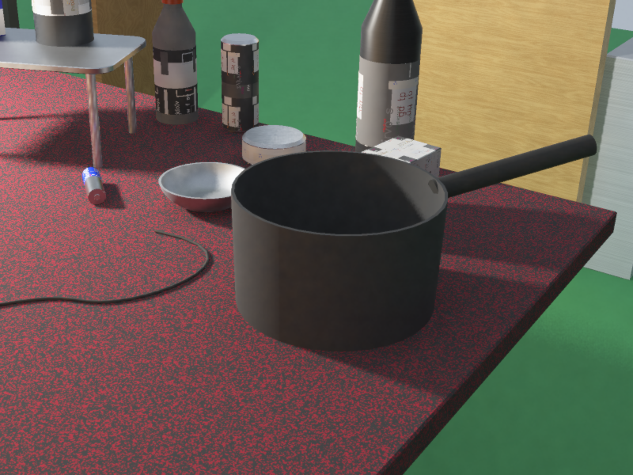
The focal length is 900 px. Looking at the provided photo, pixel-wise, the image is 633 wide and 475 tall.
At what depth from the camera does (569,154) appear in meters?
0.887

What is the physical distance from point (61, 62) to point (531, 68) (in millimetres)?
1476

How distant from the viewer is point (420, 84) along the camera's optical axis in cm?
249.3

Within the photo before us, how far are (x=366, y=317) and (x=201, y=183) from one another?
39.6cm

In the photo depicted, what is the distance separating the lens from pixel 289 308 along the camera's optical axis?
789mm

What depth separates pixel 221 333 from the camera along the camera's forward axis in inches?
32.28

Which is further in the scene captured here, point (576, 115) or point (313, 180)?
point (576, 115)

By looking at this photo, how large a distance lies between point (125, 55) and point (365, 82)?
0.310 meters

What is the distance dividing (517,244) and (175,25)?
1.930ft

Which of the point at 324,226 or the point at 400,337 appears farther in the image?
the point at 324,226

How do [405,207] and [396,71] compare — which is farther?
[396,71]

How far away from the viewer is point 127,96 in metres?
1.268

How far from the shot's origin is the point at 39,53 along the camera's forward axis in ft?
3.793

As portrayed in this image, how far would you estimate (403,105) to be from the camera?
1.127 metres

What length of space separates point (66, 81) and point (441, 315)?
91.1 cm

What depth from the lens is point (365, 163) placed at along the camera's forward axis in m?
0.922

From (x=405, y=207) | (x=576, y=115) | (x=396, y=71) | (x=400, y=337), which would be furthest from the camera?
(x=576, y=115)

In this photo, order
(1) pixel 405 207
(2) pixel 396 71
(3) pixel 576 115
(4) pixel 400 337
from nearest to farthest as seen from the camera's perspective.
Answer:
(4) pixel 400 337
(1) pixel 405 207
(2) pixel 396 71
(3) pixel 576 115

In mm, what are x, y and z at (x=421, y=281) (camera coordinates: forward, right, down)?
(804, 93, 39)

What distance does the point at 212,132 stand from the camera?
4.280ft

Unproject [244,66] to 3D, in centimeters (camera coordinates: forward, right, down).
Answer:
(125.8, -10.0, -23.8)

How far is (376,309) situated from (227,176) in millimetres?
387

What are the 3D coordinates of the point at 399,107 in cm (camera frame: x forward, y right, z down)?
(112.6, 10.3, -16.2)
